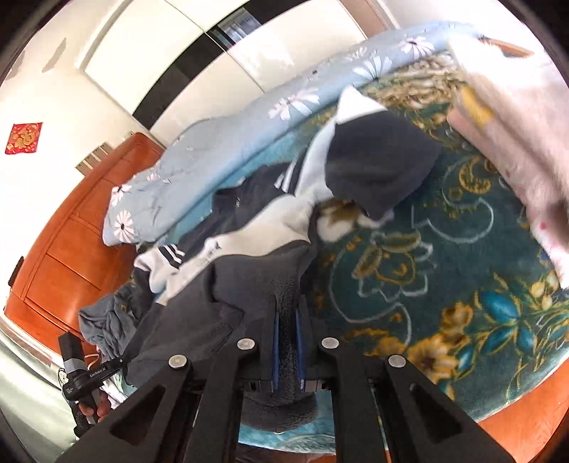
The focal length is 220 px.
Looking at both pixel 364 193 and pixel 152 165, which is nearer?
pixel 364 193

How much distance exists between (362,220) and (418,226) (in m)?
0.069

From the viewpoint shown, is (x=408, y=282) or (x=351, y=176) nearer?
(x=408, y=282)

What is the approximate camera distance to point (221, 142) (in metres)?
0.904

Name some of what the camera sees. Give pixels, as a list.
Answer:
- hoodie [249, 285]
- wooden headboard [71, 249]

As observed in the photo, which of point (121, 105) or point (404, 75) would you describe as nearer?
point (404, 75)

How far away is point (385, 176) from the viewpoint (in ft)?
0.667

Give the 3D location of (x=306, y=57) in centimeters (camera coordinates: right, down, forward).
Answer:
(19.0, -153.2, 128.9)

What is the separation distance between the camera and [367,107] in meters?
0.225

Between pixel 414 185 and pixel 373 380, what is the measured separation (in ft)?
0.657

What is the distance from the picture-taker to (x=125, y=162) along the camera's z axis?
123.1 cm

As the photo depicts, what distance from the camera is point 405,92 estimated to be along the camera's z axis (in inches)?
12.81

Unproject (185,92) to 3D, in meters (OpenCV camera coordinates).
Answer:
(-0.872, -1.357, 1.458)

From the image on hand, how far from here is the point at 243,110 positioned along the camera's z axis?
1.335 metres

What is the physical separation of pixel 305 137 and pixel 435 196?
0.385 meters

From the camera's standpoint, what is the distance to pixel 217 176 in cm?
70.7

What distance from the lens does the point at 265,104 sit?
2.873 feet

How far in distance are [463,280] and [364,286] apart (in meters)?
0.097
